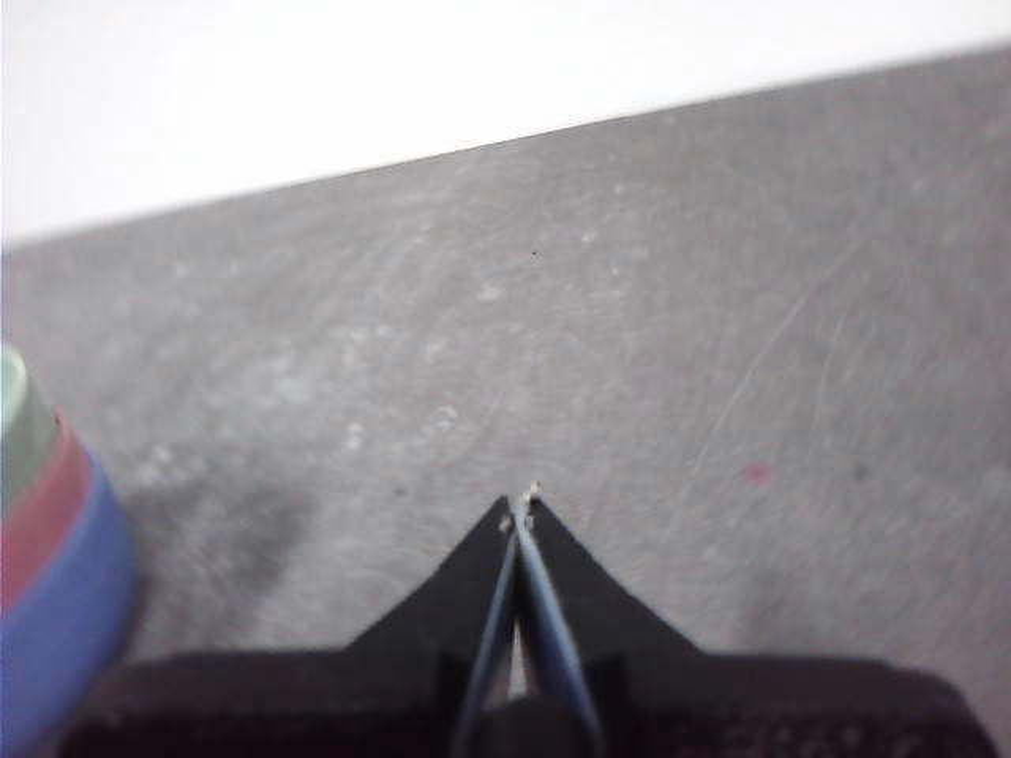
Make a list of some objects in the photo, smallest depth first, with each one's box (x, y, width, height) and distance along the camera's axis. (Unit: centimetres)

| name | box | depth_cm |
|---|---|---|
| green bowl | [0, 344, 57, 171] | 24.2 |
| blue bowl | [0, 456, 134, 302] | 24.2 |

